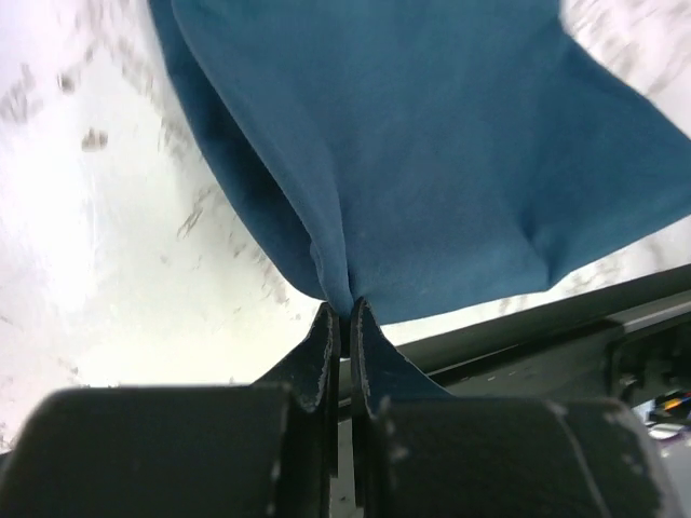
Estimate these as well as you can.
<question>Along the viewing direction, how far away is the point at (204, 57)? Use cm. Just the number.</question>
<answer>18.4</answer>
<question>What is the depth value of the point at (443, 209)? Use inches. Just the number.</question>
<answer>8.9</answer>
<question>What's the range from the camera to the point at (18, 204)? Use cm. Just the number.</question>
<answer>18.2</answer>
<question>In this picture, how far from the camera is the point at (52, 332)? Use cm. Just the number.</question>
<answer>19.6</answer>
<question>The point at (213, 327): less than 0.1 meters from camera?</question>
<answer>Nope</answer>
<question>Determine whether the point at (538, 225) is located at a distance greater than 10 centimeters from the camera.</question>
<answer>Yep</answer>
